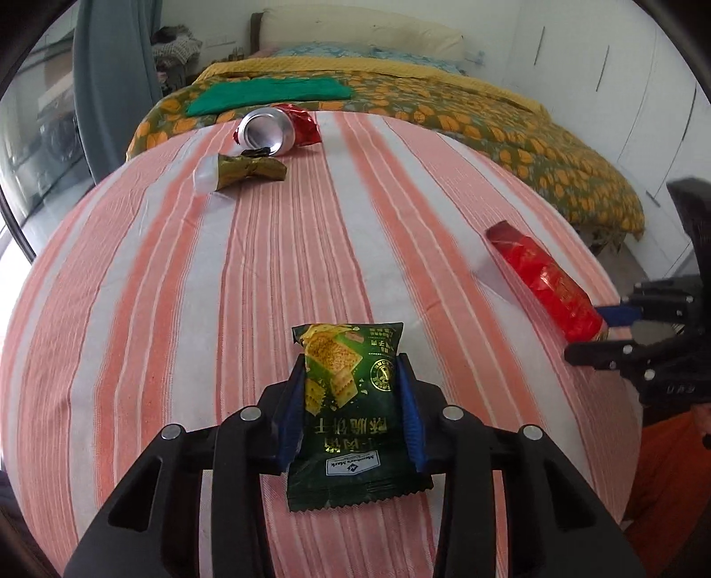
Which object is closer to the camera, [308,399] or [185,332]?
[308,399]

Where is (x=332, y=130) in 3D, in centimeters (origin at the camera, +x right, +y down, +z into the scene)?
(-2.9, -22.3, 31.4)

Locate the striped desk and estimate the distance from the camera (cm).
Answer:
(187, 311), 13.6 cm

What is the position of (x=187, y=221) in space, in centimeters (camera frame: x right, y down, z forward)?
(-13.4, -6.2, 18.3)

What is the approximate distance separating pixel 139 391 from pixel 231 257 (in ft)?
0.336

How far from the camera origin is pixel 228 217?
0.189 meters

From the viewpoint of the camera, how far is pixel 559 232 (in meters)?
0.240

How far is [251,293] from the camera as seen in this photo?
0.149 m

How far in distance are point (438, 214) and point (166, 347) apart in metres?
0.222

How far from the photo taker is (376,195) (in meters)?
0.224

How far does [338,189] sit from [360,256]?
86mm

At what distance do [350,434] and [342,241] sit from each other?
126 mm

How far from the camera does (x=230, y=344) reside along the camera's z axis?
128mm

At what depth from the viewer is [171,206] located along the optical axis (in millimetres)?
195

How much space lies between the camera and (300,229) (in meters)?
0.187

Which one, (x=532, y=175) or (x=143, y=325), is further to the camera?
(x=532, y=175)

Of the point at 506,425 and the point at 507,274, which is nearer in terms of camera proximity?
the point at 506,425

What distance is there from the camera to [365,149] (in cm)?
28.8
